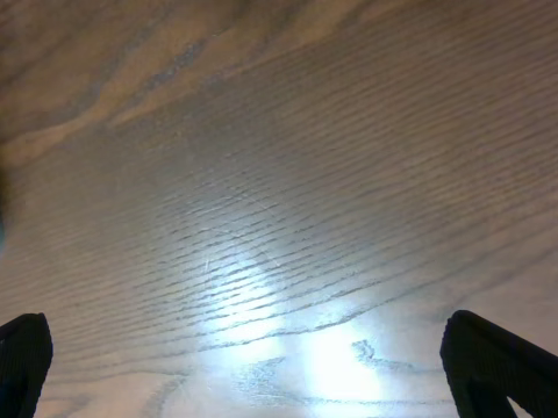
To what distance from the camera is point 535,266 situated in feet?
0.730

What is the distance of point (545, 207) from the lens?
0.212 metres

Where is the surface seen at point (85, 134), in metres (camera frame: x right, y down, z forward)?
(-0.120, -0.047, 0.223)

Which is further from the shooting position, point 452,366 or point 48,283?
point 48,283

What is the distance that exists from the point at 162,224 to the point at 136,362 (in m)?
0.114

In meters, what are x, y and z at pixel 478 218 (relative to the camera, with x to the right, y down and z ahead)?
(0.109, 0.005, 0.217)

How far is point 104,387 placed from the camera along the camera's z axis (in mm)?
281

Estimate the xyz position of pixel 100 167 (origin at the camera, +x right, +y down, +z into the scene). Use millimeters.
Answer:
(-113, -26, 229)

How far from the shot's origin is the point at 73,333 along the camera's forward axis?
26.9cm

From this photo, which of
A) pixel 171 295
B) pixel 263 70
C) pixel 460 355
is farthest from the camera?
pixel 171 295

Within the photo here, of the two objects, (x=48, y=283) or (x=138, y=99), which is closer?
(x=138, y=99)

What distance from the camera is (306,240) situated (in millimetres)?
230

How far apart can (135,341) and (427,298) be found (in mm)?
200

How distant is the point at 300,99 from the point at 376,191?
0.218 feet

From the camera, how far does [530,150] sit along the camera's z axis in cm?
20.5

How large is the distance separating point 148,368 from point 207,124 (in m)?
0.185

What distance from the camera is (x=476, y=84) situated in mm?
197

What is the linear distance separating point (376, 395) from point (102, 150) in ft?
0.786

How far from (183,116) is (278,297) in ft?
0.417

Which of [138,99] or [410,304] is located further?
[410,304]

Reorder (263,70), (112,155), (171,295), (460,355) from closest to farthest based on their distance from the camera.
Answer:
(460,355) < (263,70) < (112,155) < (171,295)

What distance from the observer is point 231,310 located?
0.819 feet

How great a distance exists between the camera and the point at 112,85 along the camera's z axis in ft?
0.699
